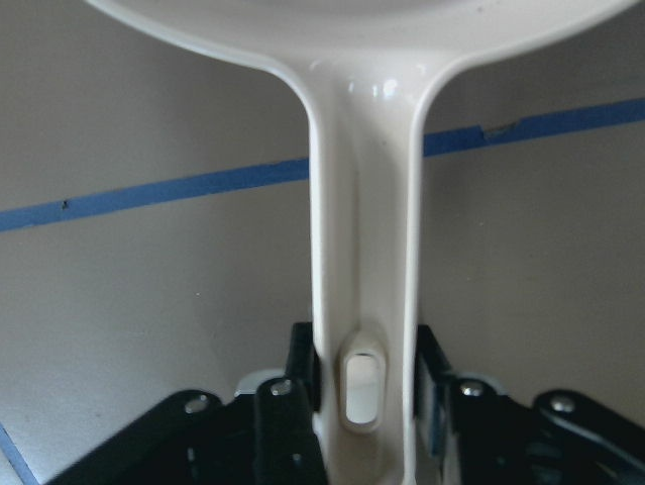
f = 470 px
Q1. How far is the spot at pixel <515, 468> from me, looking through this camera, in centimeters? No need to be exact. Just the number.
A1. 8

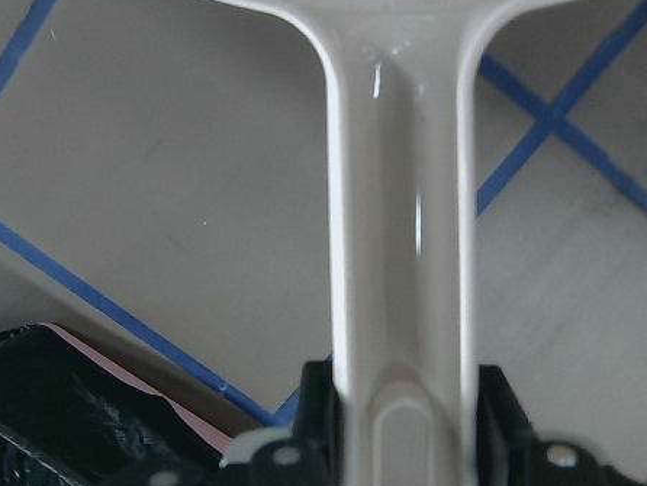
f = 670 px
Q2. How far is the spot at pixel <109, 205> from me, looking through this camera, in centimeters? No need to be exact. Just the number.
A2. 37

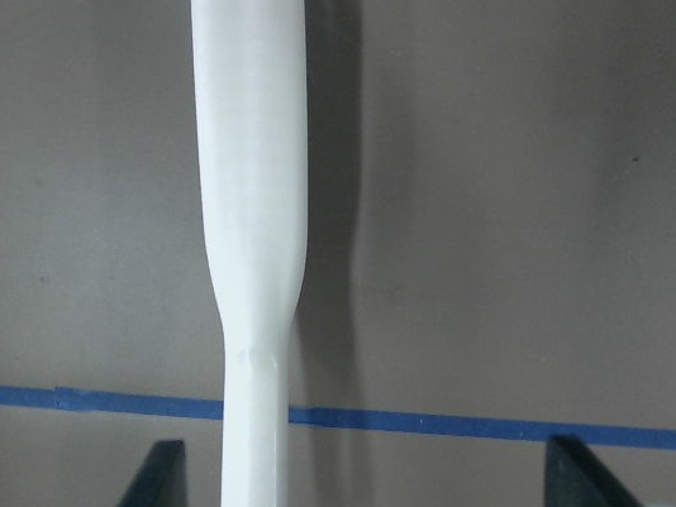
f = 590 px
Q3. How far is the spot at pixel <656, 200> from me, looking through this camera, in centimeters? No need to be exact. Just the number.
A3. 26

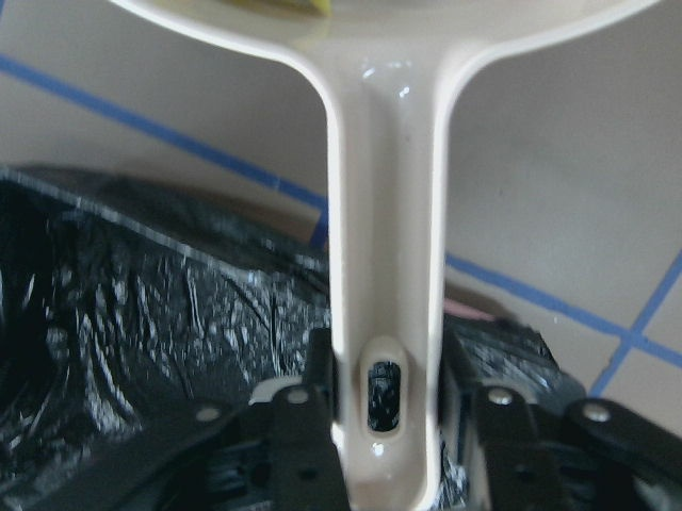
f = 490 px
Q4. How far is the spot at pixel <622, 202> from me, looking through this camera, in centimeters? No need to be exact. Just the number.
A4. 34

